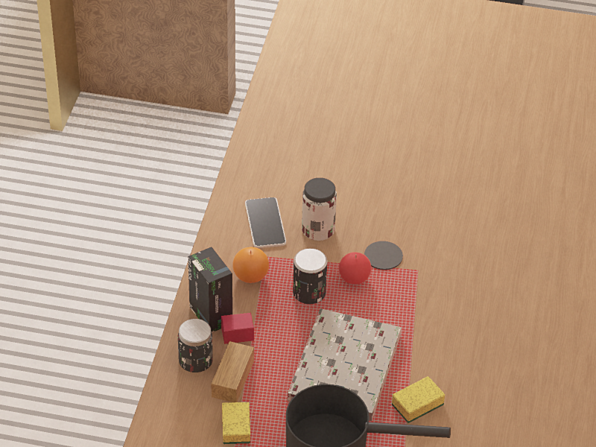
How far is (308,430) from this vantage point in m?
3.66

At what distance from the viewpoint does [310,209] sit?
398.4 centimetres

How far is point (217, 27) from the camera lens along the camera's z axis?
5.46 m

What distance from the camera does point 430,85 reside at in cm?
445.0

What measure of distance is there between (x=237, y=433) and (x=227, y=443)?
35 millimetres

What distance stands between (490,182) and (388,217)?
0.916 feet

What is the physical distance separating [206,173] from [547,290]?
5.898ft

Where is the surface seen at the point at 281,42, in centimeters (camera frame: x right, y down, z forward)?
(-4.2, -47.0, 455.9)

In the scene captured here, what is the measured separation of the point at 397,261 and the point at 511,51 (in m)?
0.83

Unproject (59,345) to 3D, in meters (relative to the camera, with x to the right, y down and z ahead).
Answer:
(-0.679, 0.346, 5.000)

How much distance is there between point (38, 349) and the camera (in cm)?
498.8

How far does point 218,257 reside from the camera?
3.78 m

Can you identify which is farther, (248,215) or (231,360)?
(248,215)

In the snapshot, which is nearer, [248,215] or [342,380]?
[342,380]

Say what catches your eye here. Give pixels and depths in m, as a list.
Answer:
- sponge [418, 399]: 3.683 m
- phone [265, 223]: 4.079 m

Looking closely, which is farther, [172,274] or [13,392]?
[172,274]

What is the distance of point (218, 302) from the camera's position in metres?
3.79

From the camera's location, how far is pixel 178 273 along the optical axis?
5208 millimetres
